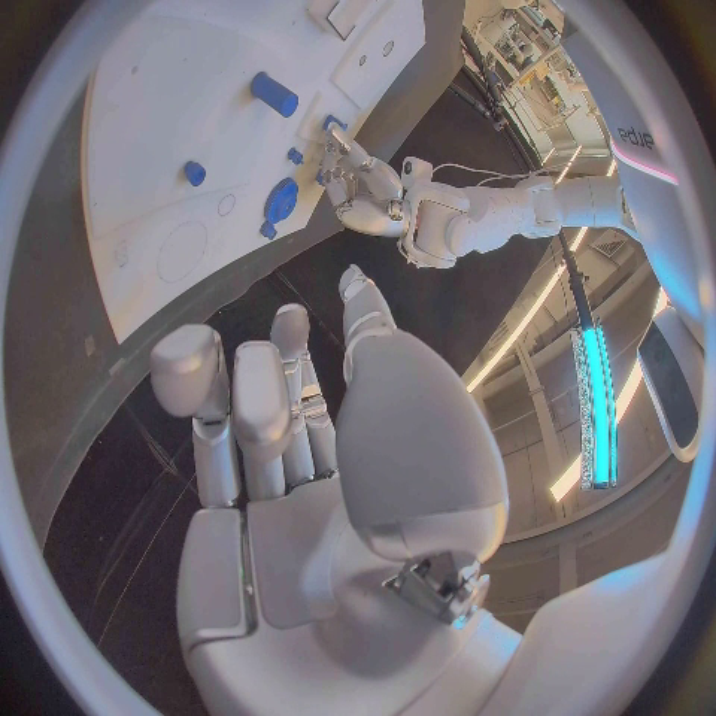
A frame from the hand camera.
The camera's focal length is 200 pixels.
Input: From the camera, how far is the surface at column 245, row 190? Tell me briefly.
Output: Maybe 17.9 cm.
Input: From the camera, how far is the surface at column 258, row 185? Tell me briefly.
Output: Maybe 19.3 cm.
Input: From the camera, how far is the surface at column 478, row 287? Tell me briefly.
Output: Maybe 101.3 cm.
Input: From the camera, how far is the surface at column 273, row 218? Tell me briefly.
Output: Maybe 25.2 cm.
